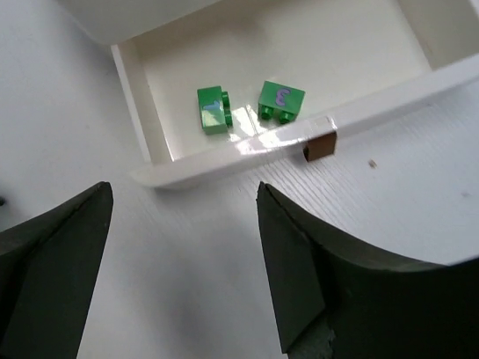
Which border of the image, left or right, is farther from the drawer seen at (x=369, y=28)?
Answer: left
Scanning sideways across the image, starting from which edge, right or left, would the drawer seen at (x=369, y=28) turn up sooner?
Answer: right
